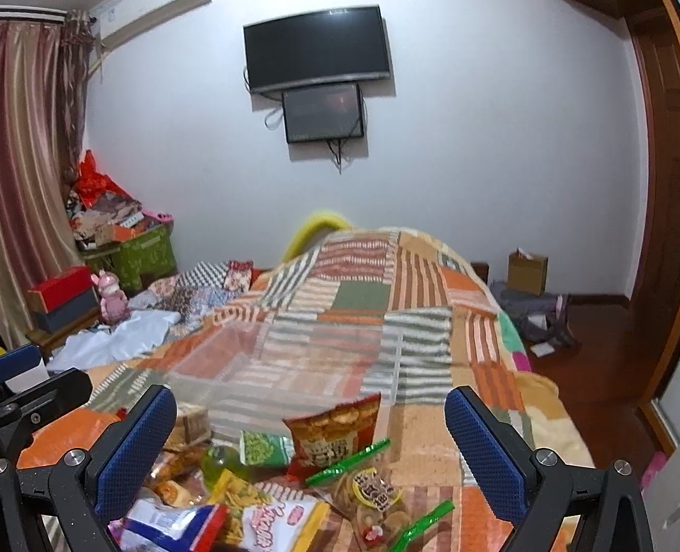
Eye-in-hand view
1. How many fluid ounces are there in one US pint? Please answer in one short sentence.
One US pint contains 16 US fluid ounces.
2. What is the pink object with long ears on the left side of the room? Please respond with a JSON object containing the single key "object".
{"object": "toy rabbit"}
3. Depth-wise, pixel (x=433, y=233) or pixel (x=284, y=286): which comes first?
Pixel (x=284, y=286).
4. Depth to pixel (x=472, y=161), please.
59.5 inches.
5. Next, the distance between the orange chip bag located at (x=335, y=434) and pixel (x=194, y=469).
6.4 inches.
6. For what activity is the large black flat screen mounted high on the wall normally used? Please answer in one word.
Viewing
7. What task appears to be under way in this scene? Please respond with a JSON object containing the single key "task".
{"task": "sorting packaged snacks, possibly to place them in the clear plastic container"}
